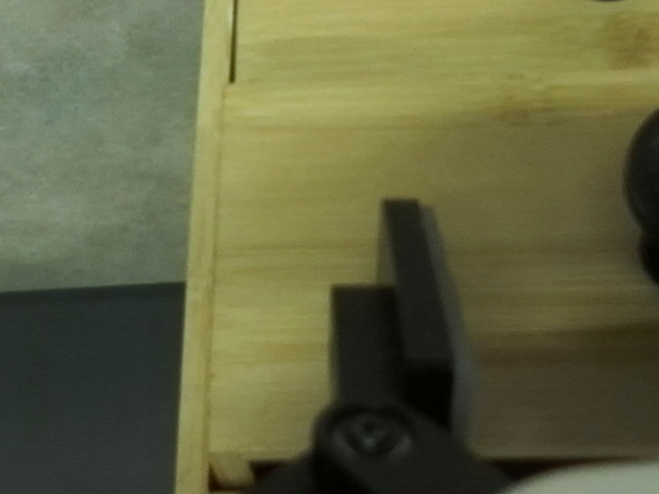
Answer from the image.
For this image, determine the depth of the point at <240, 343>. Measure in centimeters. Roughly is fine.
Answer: 17 centimeters from the camera.
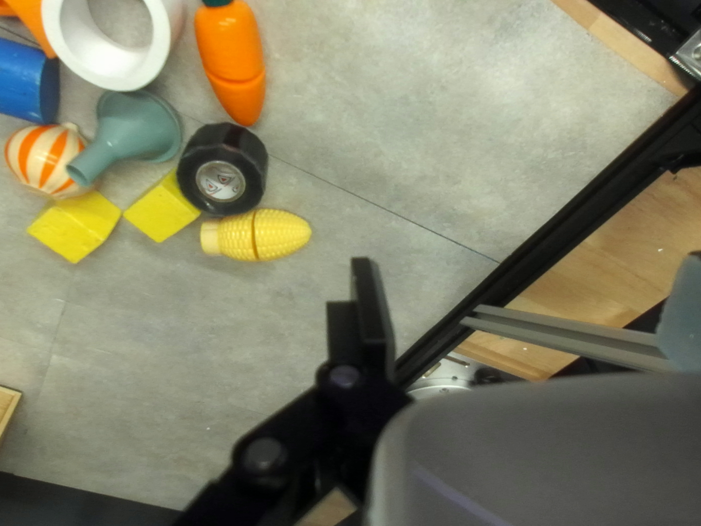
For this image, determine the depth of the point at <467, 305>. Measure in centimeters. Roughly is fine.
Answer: 45 centimeters from the camera.
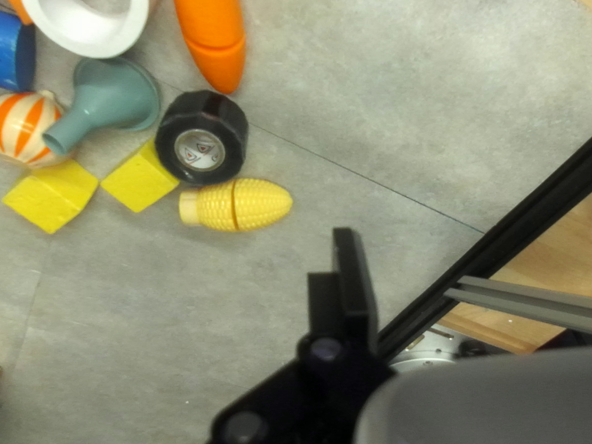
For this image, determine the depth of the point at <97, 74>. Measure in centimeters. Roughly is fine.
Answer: 32 centimeters from the camera.
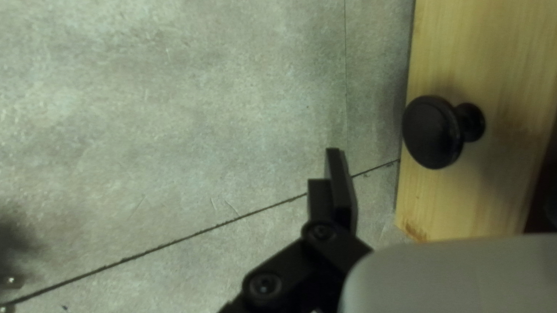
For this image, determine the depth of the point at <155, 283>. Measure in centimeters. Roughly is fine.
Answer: 18 centimeters from the camera.
